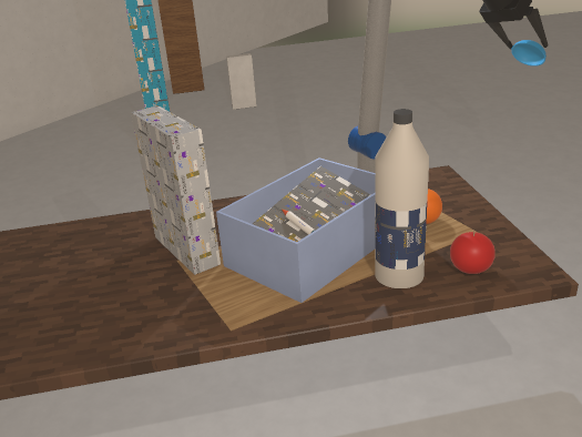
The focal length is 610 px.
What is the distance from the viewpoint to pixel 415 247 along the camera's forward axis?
1054 mm

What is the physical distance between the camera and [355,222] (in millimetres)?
1130

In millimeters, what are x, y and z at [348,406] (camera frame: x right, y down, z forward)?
(160, 521, 1699)

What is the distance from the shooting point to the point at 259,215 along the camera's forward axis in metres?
1.224

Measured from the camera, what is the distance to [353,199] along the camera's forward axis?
3.952 ft

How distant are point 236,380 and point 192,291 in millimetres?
772

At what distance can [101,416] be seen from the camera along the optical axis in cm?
172.4

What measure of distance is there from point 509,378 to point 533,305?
0.378 metres

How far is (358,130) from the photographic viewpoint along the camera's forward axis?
4.307 ft

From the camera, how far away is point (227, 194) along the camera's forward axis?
2.932m

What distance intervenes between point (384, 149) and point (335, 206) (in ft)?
0.728

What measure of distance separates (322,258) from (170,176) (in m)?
0.311

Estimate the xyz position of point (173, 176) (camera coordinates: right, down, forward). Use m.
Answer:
(-0.209, -0.074, 1.091)

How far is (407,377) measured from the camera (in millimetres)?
1782

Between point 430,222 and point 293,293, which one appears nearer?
point 293,293

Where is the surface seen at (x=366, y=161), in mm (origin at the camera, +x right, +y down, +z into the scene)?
(163, -123, 1327)

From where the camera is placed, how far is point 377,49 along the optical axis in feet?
4.018

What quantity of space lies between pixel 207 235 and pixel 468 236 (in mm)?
476

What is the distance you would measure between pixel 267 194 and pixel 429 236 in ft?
1.105
